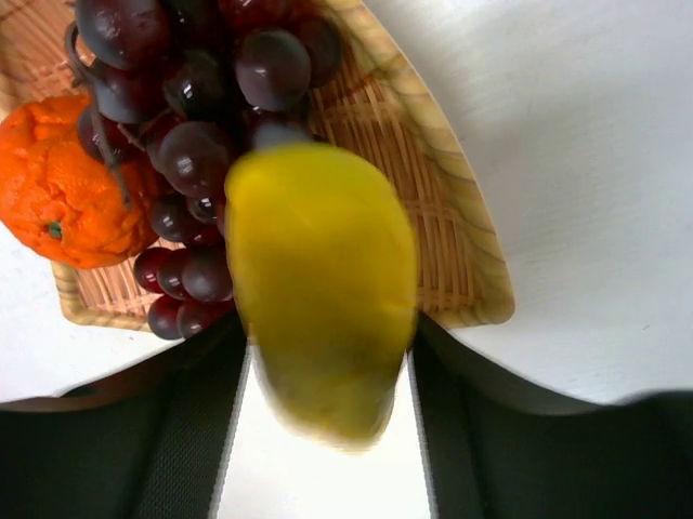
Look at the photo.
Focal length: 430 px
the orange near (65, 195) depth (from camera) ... 13.9 cm
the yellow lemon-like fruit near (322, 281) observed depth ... 11.3 cm
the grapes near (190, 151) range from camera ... 11.7 cm
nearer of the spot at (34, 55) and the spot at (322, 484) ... the spot at (34, 55)
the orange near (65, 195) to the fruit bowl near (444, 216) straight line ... 13.0 cm
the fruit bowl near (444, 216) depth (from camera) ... 15.6 cm
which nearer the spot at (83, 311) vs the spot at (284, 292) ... the spot at (284, 292)
